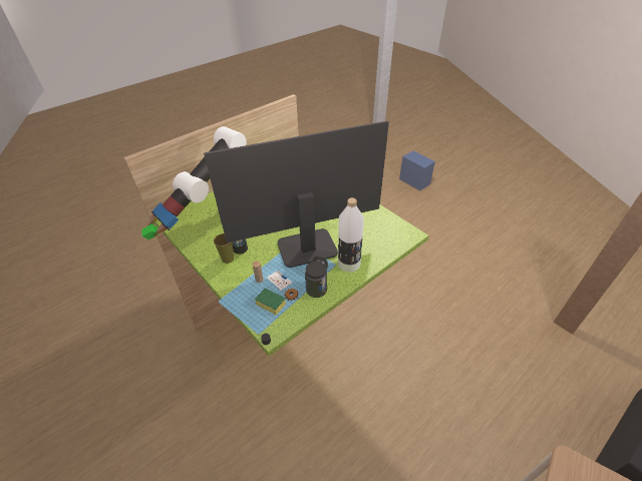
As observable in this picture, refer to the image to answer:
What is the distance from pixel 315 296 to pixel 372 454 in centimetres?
95.3

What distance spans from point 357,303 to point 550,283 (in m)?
1.267

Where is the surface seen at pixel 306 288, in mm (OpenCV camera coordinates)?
(-52, 170, 1421)

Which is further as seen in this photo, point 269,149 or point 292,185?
point 292,185

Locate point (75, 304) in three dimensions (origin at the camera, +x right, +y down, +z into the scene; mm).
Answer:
(-1555, 404, 2520)

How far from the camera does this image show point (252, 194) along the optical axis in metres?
1.352

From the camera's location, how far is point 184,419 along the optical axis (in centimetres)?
199.0

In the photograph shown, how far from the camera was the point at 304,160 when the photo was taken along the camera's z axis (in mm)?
1325

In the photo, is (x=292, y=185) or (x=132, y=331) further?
(x=132, y=331)

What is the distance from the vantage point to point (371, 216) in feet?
5.736

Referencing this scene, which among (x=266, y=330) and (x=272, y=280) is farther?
(x=272, y=280)

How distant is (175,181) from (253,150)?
15.16 inches

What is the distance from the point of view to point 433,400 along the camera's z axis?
80.25 inches

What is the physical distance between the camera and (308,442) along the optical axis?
1.902 meters

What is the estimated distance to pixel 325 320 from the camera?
2.402 m

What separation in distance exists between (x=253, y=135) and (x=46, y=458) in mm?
1806

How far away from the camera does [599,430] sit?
191.9 centimetres

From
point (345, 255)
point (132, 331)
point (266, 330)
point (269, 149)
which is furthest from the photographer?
point (132, 331)

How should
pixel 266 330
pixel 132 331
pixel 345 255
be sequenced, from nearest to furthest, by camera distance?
pixel 266 330
pixel 345 255
pixel 132 331

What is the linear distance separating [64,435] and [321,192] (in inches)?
69.31

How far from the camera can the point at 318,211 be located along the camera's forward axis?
4.910 ft

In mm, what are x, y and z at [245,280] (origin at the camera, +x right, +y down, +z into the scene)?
(-286, 149, 1498)

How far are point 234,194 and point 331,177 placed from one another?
1.129 feet
